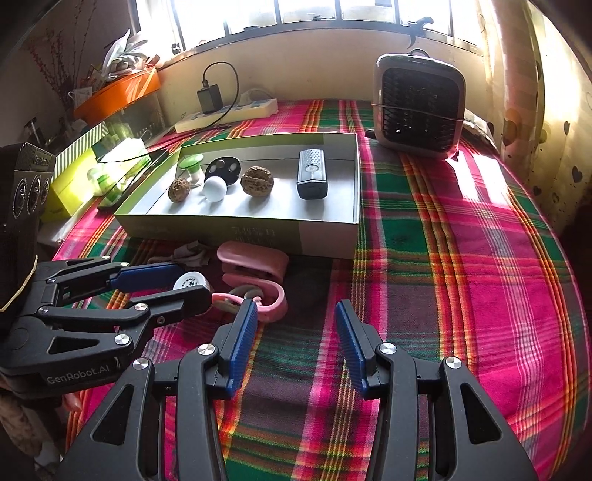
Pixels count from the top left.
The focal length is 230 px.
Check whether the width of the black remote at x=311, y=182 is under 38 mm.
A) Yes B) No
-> A) Yes
